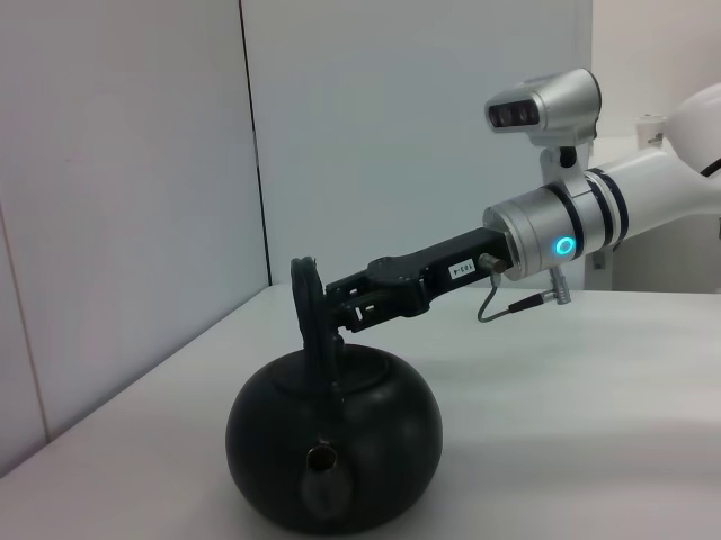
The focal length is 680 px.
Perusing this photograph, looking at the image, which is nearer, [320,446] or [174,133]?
[320,446]

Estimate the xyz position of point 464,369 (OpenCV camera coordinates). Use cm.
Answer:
(10.0, 8.7, 61.5)

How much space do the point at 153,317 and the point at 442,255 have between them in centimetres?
34.9

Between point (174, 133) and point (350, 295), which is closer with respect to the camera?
point (350, 295)

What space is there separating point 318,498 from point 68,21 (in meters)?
0.432

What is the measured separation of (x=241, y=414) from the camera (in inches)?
16.02

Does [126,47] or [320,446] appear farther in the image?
[126,47]

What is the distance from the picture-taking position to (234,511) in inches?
17.20

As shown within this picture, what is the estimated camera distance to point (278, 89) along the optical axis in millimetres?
845

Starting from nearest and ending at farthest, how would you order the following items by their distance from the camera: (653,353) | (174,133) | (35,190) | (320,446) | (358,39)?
(320,446), (35,190), (653,353), (174,133), (358,39)

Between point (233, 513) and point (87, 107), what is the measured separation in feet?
1.183

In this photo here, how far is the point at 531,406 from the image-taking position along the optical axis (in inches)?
21.14

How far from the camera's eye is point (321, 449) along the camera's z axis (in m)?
0.374

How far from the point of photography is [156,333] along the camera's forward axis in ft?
2.254

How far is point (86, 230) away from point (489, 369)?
0.370 metres

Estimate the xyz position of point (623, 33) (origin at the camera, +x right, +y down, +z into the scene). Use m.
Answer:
(0.891, -0.790, 2.281)

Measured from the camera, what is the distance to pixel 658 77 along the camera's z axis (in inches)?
90.06

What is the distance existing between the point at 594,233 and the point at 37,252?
413mm

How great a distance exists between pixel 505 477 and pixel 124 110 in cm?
45.4

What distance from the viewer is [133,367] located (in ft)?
2.150

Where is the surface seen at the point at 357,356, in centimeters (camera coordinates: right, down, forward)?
(0.3, 5.1, 41.5)

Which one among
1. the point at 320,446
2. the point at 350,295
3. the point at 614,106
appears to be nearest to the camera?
the point at 320,446

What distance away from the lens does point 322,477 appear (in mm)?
373
